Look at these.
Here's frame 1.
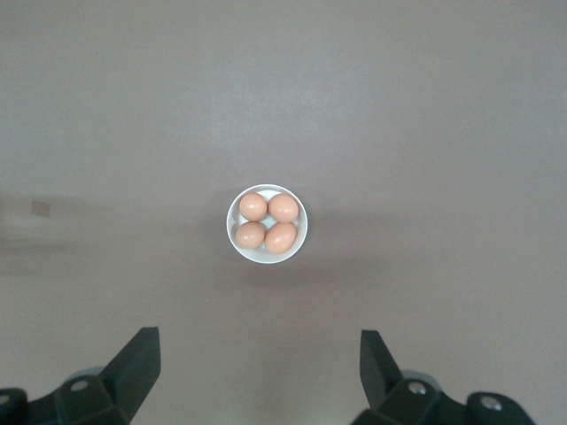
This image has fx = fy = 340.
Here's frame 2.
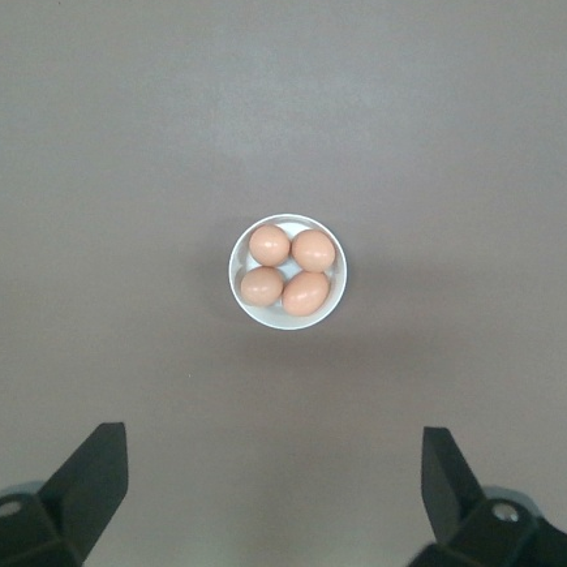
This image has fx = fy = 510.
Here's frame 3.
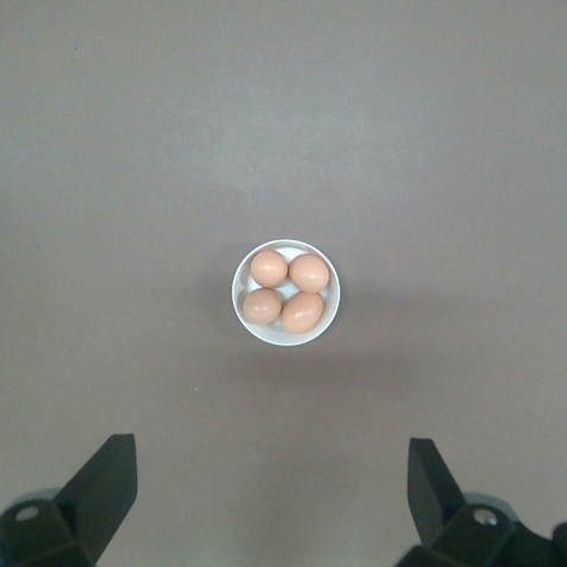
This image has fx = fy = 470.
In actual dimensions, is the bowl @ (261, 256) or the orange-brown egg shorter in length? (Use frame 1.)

orange-brown egg

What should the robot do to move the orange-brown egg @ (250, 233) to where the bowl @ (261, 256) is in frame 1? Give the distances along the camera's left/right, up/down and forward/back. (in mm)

13 right, 35 down and 18 forward

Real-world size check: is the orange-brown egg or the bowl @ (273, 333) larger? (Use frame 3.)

bowl

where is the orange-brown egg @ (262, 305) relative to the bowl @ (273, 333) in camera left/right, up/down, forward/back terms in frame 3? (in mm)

10 left, 33 up and 20 back

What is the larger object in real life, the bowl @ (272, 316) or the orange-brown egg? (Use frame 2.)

bowl

